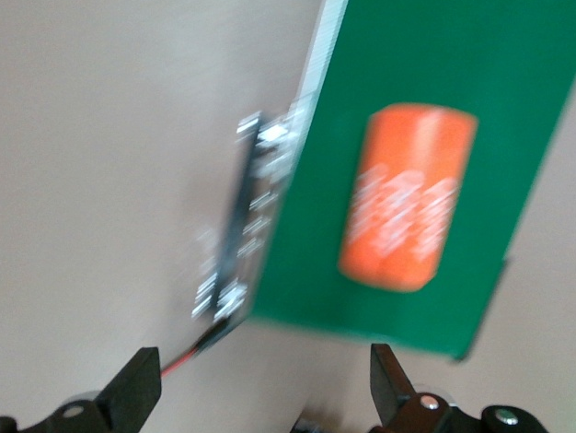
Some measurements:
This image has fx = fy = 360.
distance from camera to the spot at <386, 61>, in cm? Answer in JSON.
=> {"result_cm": 18.8}
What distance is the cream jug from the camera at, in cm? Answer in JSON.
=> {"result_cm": null}
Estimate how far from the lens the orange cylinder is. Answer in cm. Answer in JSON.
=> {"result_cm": 18.7}
